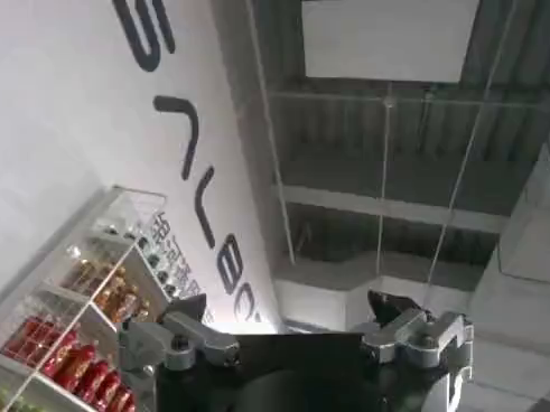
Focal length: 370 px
What's the distance from my viewpoint to pixel [53, 364]? Reply in plain English.
=> The camera is 1.55 m from pixel [53, 364].
what is distance of pixel [124, 310] to the camera
Reply in plain English.
=> Close to 2.04 m.
Is pixel [27, 124] nearer the camera than pixel [199, 109] is?
=> Yep.
Relative to the camera, is pixel [99, 138] nearer than pixel [351, 44]?
=> Yep.
